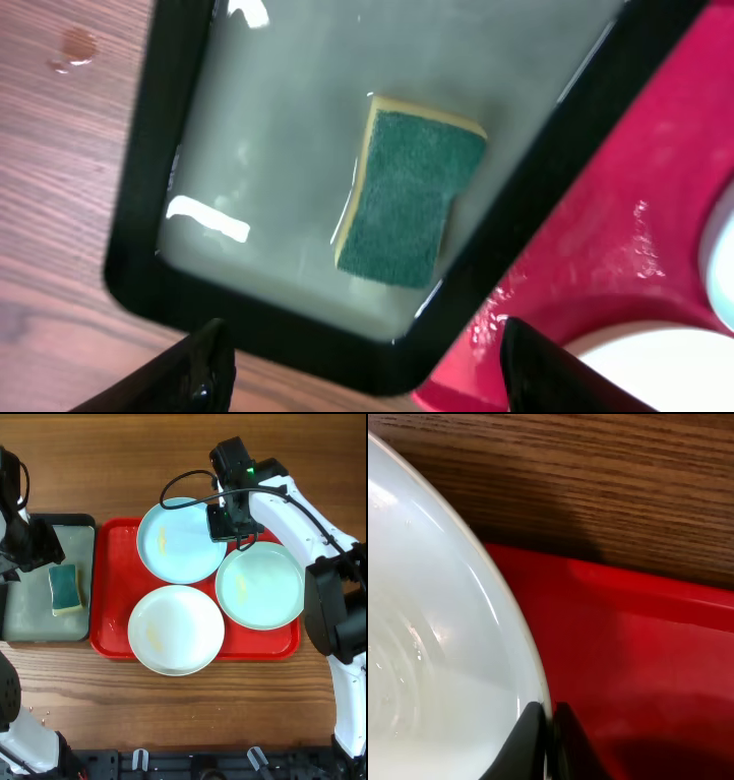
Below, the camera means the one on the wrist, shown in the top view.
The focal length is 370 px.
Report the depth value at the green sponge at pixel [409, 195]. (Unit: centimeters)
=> 17.9
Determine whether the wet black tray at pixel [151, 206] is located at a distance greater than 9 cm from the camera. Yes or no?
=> Yes
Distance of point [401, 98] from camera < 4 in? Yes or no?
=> No
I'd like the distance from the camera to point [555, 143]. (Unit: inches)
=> 7.2
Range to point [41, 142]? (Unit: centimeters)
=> 20.5
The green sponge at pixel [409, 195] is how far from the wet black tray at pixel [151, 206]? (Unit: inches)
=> 5.5
